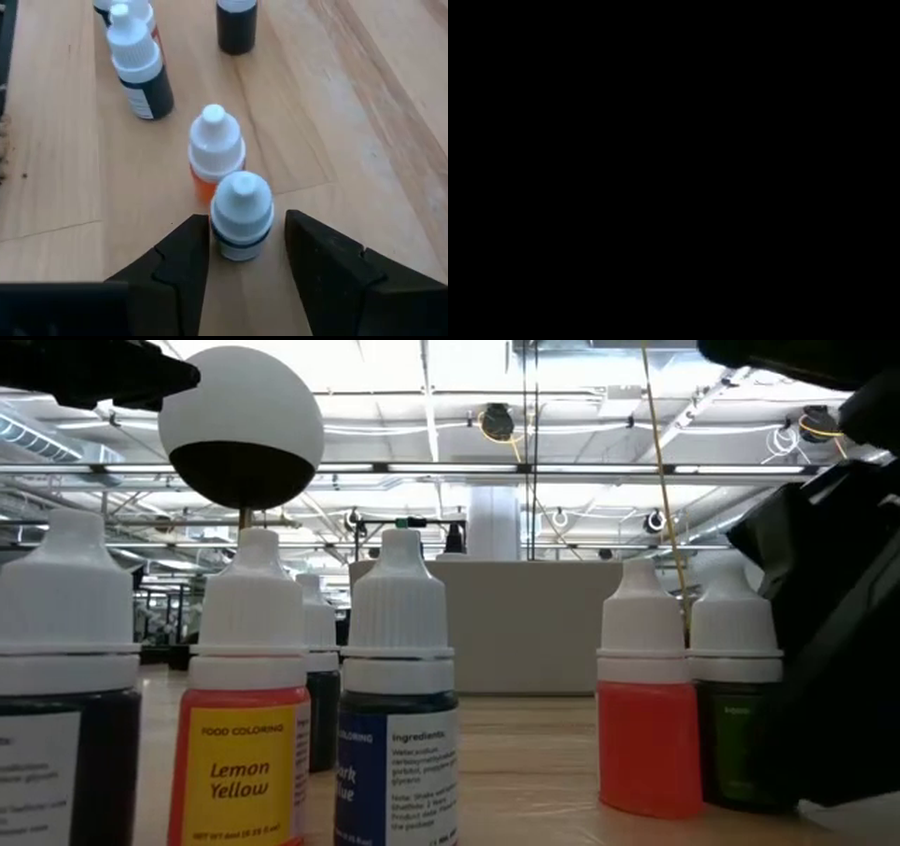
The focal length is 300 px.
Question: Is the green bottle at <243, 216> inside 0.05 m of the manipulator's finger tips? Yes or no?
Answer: Yes

